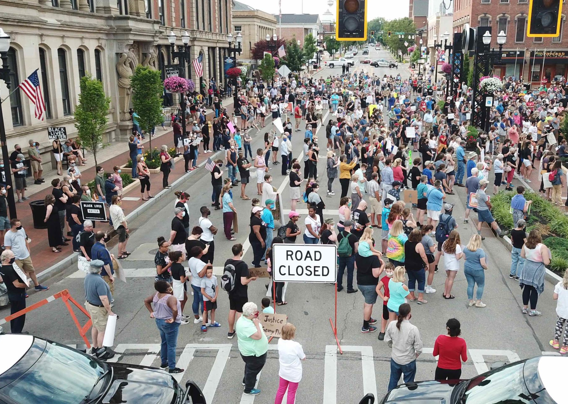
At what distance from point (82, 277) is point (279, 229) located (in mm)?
4737

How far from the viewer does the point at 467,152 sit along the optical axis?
27.1 meters

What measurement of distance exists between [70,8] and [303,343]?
2517cm

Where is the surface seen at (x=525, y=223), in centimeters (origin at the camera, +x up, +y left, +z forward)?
(-50, -574, 1365)

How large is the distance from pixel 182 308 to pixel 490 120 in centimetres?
3029

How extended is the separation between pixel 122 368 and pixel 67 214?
8.74 meters

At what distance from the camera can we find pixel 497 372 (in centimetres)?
659

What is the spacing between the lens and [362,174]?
16806 mm

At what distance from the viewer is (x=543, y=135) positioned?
28224mm

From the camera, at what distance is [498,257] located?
1491 centimetres

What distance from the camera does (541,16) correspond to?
1135 cm

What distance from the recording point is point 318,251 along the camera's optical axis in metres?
10.4

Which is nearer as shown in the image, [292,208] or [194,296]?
[194,296]

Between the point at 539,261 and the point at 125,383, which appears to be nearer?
the point at 125,383

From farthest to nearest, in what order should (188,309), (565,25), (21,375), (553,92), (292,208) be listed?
(565,25)
(553,92)
(292,208)
(188,309)
(21,375)

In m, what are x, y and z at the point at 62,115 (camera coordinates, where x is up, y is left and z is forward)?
(4.04, 10.34, 28.52)

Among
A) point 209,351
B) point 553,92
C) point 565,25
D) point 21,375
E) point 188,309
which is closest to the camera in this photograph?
point 21,375

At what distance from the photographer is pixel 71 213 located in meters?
15.1

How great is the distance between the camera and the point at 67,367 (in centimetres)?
705

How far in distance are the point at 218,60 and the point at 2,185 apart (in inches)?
1929

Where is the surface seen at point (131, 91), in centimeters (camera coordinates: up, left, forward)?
(646, 883, 3522)

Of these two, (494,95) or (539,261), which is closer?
(539,261)

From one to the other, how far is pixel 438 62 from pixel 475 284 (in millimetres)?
62763
